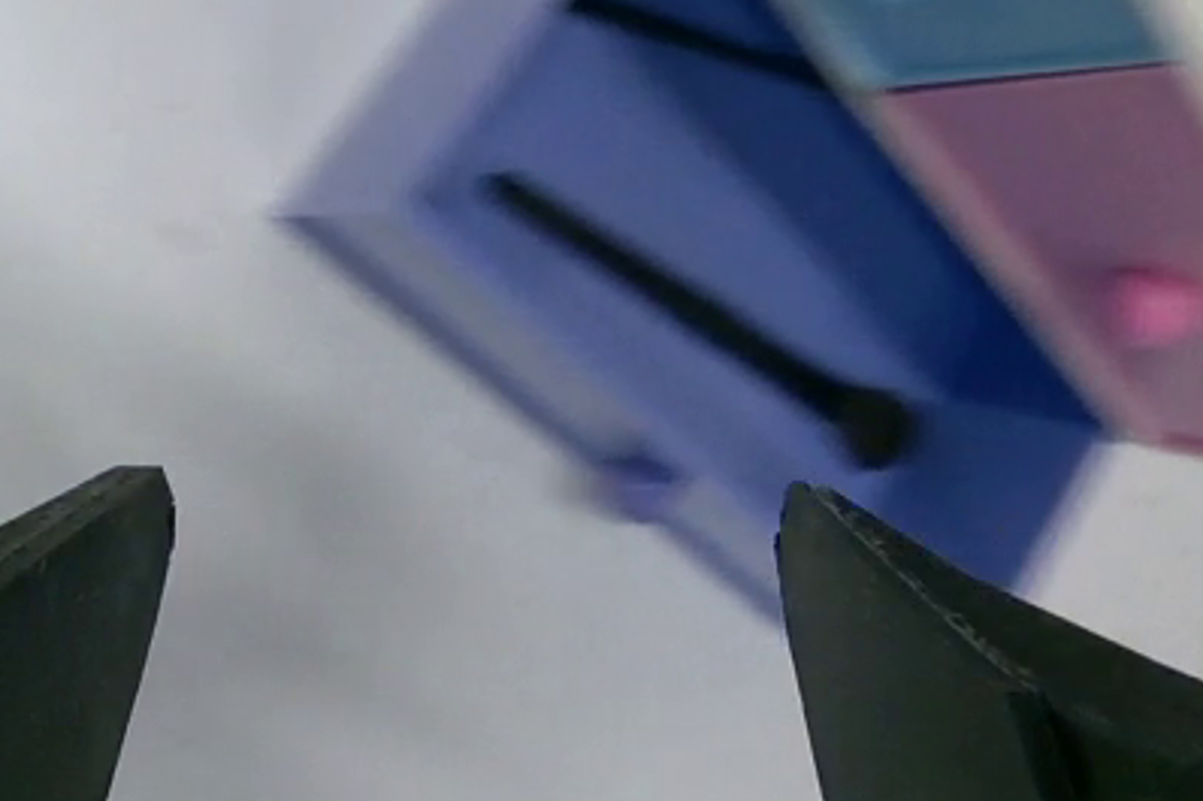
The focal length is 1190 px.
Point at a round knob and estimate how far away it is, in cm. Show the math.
Location: (1156, 303)
Edges: (1160, 270), (1160, 346)
Span in the image = 346 - 270 = 76 px
Real span ≈ 1.8 cm
Distance = focal length × real span / span in the image = 1190 × 1.8 / 76 = 28.2 cm
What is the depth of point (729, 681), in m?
0.382
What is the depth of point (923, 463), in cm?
39.3
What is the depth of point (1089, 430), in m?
0.354
